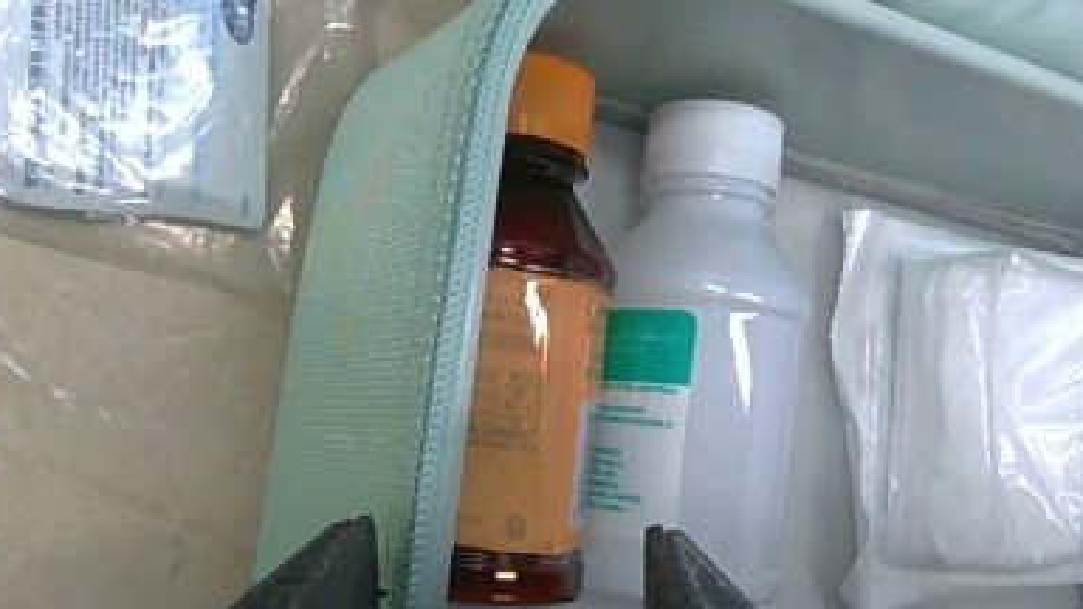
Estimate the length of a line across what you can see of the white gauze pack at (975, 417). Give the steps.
Real span: about 9.1 cm
Endpoints: (951, 592), (1000, 243)
Span in the image = sqrt((1000 - 951)^2 + (592 - 243)^2) = 352 px
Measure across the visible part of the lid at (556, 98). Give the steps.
Real span: about 1.5 cm
Endpoints: (544, 139), (568, 64)
Span in the image = sqrt((568 - 544)^2 + (139 - 64)^2) = 79 px
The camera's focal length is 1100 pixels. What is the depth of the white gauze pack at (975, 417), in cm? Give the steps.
Depth = focal length * real span / span in the image = 1100 * 9.1 / 352 = 28.4 cm
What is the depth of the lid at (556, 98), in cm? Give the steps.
Depth = focal length * real span / span in the image = 1100 * 1.5 / 79 = 20.9 cm
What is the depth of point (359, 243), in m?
0.18
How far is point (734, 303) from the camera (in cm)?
21.1
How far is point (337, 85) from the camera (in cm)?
22.4
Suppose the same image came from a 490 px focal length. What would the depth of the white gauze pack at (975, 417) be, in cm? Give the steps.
Depth = focal length * real span / span in the image = 490 * 9.1 / 352 = 12.7 cm
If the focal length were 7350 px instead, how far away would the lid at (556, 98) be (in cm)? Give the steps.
Depth = focal length * real span / span in the image = 7350 * 1.5 / 79 = 139.6 cm
